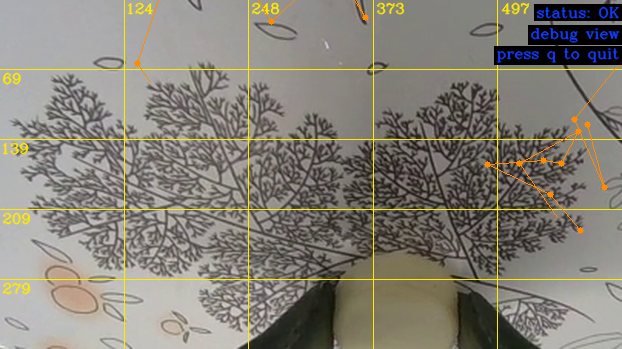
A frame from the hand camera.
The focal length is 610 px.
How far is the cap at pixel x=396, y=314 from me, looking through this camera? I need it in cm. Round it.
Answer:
14
